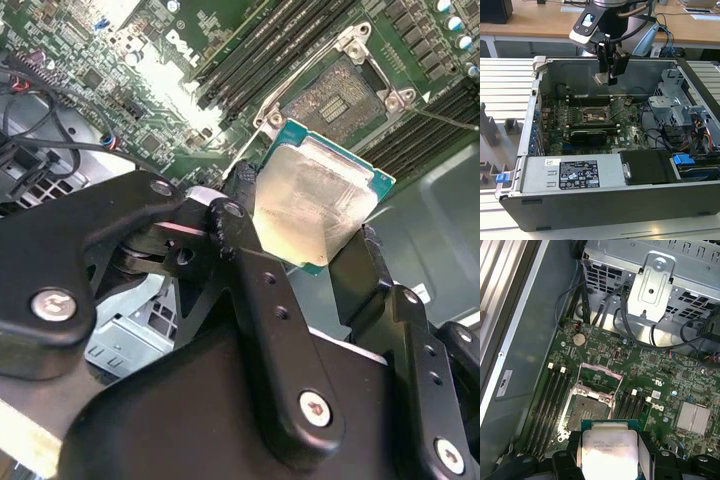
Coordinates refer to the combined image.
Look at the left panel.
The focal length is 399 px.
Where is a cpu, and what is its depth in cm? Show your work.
Pixel: (312, 206)
Endpoints: (262, 163), (355, 233)
Size in the image = √((355 − 262)² + (233 − 163)²) = 116 px
Real size ≈ 4.3 cm
Distance from the camera = focal length × real size ÷ size in the image = 399 × 4.3 ÷ 116 = 14.8 cm
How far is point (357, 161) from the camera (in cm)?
14.0
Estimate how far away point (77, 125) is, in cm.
31.2
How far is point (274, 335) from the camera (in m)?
0.072
